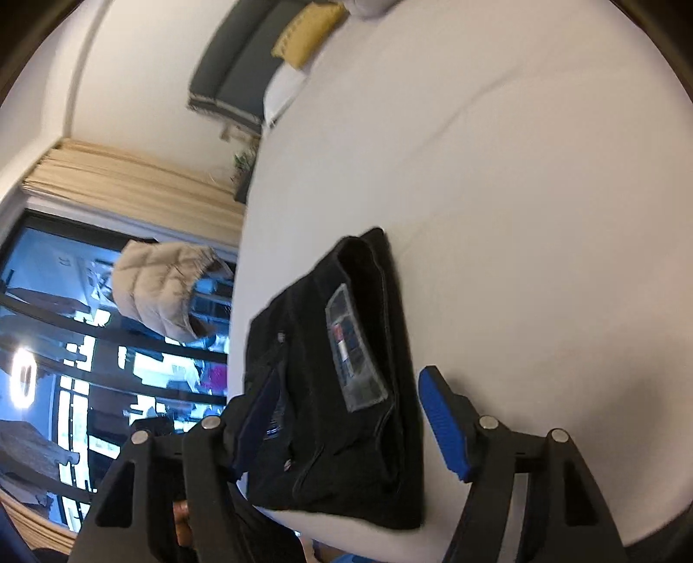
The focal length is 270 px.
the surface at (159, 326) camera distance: 1.205m
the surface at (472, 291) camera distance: 0.152m
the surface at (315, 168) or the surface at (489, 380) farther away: The surface at (315, 168)
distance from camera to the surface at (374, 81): 0.347m
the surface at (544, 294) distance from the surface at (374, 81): 0.449m
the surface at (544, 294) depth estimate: 0.114m
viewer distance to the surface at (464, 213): 0.168m
